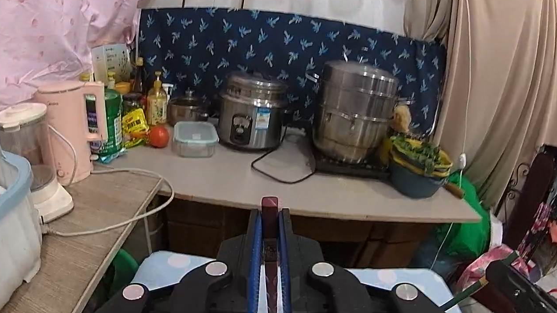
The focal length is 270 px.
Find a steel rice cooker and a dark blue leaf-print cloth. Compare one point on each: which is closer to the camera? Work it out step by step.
Steel rice cooker: pixel (254, 111), depth ≈ 90.6 cm
Dark blue leaf-print cloth: pixel (291, 45), depth ≈ 109.0 cm
Comparison: 90.6 < 109.0
Closer: steel rice cooker
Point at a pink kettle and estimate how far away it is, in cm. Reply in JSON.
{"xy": [73, 129], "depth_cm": 52.8}
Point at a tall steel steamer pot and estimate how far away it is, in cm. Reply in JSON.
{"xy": [357, 111], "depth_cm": 82.1}
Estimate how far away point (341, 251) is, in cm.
100.8
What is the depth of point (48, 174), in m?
0.46
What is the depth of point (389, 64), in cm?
111.4
